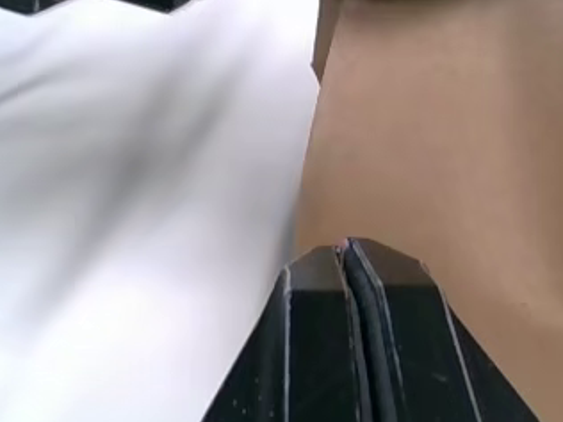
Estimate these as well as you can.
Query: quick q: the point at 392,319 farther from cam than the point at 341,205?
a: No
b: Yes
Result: a
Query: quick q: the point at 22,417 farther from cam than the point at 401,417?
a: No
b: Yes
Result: b
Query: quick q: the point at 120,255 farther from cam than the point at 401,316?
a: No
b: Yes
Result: b
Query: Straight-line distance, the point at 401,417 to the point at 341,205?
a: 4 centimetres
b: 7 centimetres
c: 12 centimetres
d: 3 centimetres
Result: b
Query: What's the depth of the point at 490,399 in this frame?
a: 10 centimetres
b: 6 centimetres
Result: b
